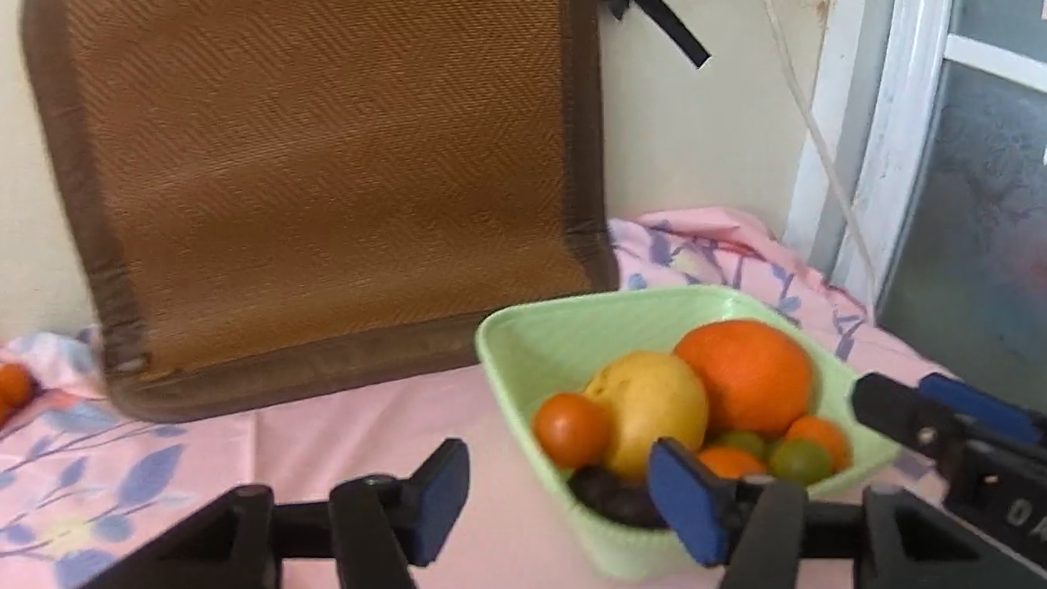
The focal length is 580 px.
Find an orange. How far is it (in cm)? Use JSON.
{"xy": [569, 426], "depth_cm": 22.1}
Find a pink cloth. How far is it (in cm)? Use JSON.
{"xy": [91, 468], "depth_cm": 23.1}
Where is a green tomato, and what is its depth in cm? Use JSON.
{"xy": [798, 461], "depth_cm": 22.6}
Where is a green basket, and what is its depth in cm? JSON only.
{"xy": [543, 348], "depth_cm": 32.4}
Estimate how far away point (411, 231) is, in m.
0.389
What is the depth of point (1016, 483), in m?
0.104
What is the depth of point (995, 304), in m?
0.401
